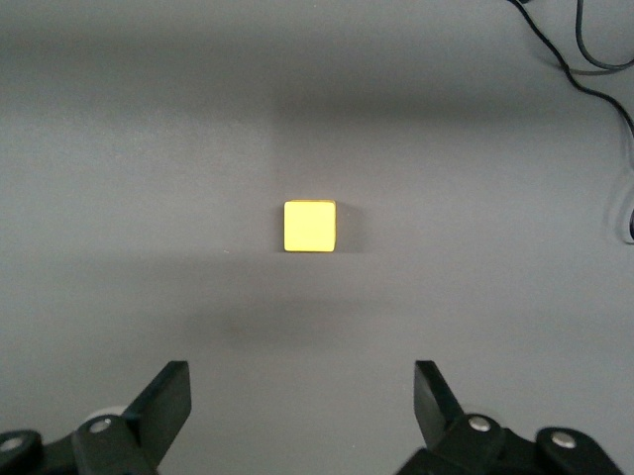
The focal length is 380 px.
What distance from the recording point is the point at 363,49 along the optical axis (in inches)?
15.93

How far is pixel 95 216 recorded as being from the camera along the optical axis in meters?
0.449

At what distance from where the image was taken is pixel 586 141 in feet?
1.326

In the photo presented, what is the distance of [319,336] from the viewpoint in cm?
45.4

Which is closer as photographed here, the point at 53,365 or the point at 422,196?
the point at 422,196

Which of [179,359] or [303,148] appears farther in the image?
[179,359]

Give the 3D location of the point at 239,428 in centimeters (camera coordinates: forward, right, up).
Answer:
(47.8, -10.1, -23.9)

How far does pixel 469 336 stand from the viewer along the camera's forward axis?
1.452ft

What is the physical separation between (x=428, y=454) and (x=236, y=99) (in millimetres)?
407

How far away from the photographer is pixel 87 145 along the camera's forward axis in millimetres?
437

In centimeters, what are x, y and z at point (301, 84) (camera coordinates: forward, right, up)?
(41.3, -1.9, 16.7)

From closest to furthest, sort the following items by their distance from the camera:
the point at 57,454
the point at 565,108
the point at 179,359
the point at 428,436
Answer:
the point at 57,454 → the point at 428,436 → the point at 565,108 → the point at 179,359

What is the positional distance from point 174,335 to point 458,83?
0.434m

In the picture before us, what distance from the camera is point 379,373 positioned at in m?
0.456

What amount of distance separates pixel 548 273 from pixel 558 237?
0.135 feet

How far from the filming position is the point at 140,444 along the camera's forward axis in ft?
0.374

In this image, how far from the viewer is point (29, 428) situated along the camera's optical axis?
0.496 metres

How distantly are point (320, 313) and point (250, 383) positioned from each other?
0.126 metres

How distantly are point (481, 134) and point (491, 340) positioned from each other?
0.770 ft

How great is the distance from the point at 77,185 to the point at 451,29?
0.451 metres

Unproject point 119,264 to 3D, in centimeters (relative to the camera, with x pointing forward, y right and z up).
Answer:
(45.6, -24.0, -3.1)

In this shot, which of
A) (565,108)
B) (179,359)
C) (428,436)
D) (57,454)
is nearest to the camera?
(57,454)

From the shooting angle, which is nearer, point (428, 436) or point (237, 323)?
point (428, 436)
